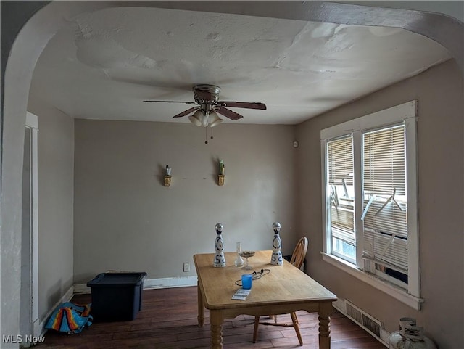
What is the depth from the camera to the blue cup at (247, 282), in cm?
224.6
